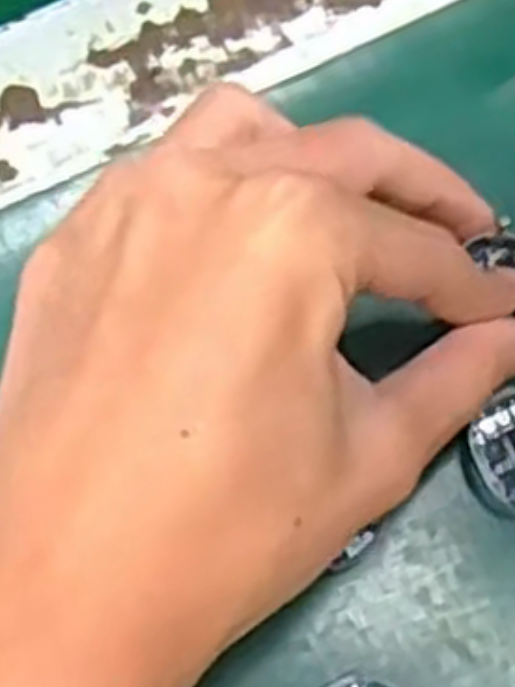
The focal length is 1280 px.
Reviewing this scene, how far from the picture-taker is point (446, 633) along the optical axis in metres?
0.292

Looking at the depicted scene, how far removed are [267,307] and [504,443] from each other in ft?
0.308

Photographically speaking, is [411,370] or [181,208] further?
[411,370]

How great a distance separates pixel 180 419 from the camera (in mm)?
226

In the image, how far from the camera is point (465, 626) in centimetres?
29.2

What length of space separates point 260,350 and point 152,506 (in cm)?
3.3

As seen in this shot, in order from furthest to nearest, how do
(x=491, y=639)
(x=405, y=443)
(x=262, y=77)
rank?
(x=262, y=77) > (x=491, y=639) > (x=405, y=443)

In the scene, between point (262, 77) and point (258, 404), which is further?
point (262, 77)

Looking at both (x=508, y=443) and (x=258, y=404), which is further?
(x=508, y=443)

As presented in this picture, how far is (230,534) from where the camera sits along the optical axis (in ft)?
0.751

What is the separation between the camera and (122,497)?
225 millimetres

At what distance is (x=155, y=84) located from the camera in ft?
1.103

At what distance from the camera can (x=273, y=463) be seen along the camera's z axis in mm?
231

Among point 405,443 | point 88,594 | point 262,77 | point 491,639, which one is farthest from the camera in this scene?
point 262,77

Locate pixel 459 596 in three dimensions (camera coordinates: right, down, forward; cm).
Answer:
(4.7, 5.8, 29.4)

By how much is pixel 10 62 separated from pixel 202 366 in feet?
0.479

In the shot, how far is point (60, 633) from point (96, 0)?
0.611 ft

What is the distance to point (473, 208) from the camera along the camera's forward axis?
0.303m

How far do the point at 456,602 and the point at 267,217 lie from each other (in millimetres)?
112

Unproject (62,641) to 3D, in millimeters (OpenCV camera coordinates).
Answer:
(-33, 50, 221)

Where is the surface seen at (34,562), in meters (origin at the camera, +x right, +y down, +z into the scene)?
(-0.039, 0.038, 0.228)

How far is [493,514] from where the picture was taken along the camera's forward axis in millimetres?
296
